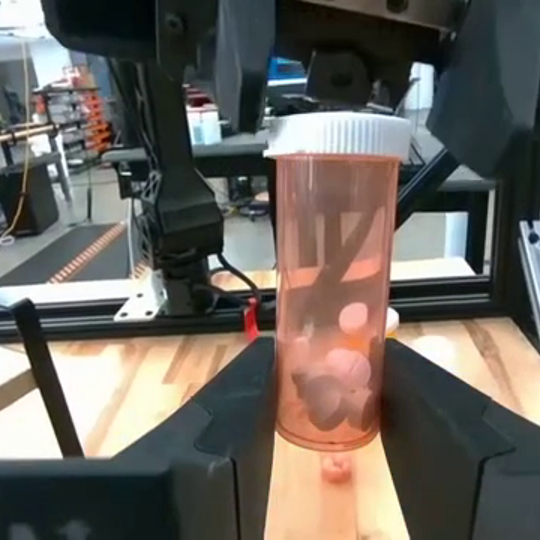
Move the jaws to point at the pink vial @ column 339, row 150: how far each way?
Right 0.000 m / up 0.046 m
